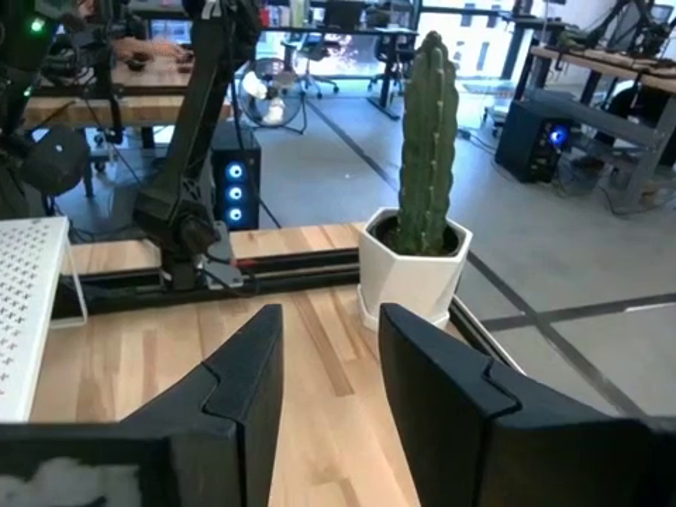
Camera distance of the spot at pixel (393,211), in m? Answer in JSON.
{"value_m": 0.632}
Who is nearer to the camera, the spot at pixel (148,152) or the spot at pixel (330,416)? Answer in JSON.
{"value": "spot at pixel (330,416)"}
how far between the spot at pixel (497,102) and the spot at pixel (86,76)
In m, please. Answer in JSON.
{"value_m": 4.183}
